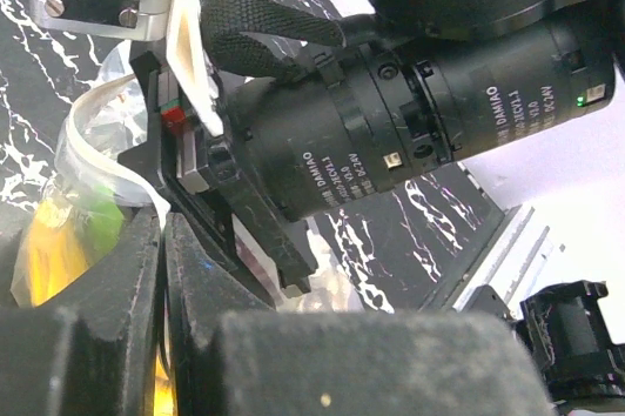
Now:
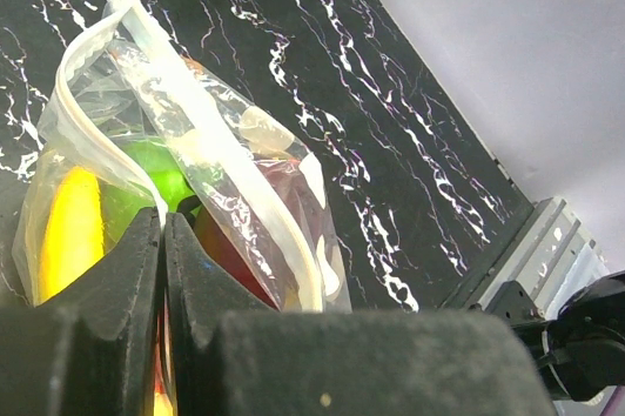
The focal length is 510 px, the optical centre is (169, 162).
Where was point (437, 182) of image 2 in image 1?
[409, 193]
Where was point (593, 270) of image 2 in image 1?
[564, 273]
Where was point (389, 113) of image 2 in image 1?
hidden
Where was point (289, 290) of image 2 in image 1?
hidden
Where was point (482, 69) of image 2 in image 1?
hidden
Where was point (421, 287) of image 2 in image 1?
[396, 293]
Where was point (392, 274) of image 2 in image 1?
[368, 282]
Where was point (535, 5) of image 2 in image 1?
hidden
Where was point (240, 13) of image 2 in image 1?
hidden
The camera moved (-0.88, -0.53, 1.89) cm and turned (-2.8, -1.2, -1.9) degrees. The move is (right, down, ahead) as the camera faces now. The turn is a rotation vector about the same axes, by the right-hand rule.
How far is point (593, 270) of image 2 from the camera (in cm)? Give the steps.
Same point in image 1: (564, 273)
Lens distortion: too large to triangulate
Depth ≈ 61.2 cm
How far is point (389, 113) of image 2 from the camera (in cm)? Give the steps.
Same point in image 1: hidden, so can't triangulate
Depth ≈ 55.2 cm
